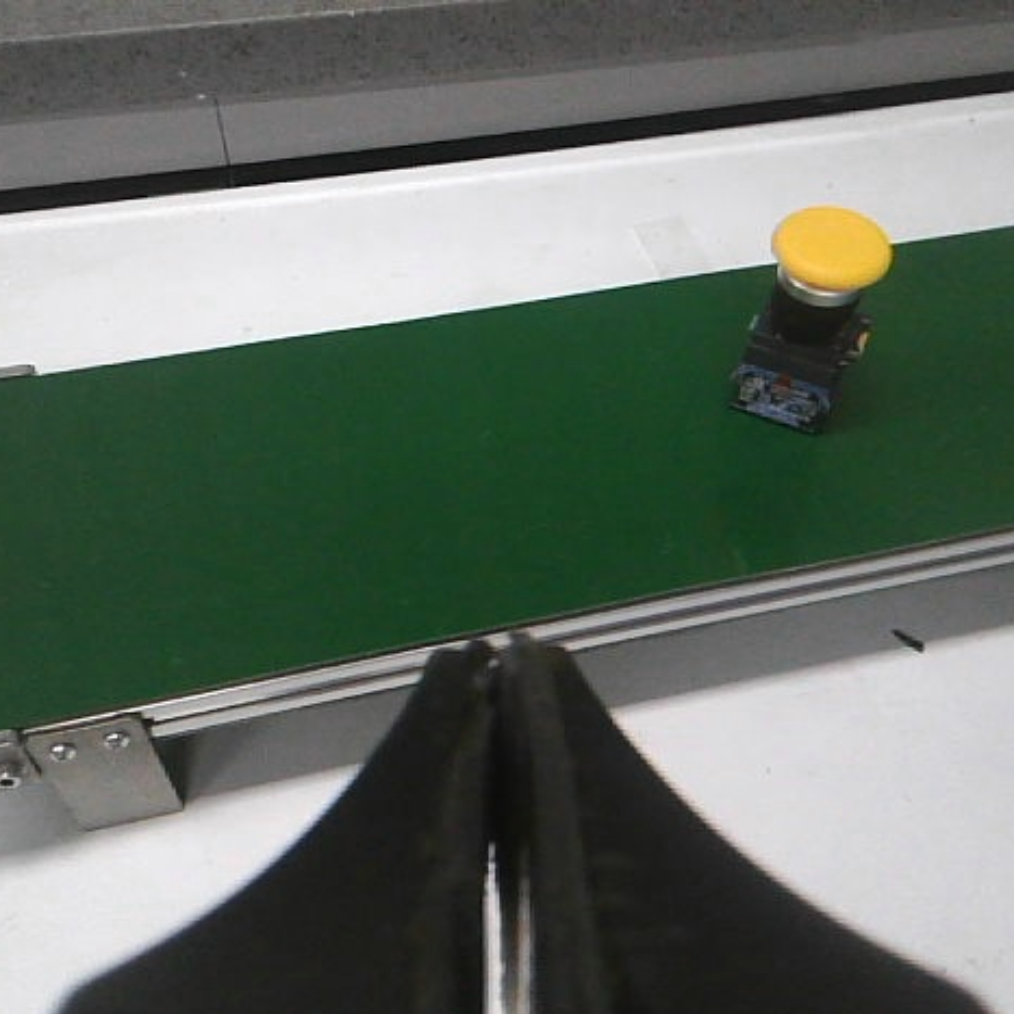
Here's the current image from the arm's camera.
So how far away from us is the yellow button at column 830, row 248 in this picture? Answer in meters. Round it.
0.34 m

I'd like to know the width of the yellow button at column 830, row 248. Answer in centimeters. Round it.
4 cm

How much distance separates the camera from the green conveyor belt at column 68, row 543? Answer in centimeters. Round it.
36 cm

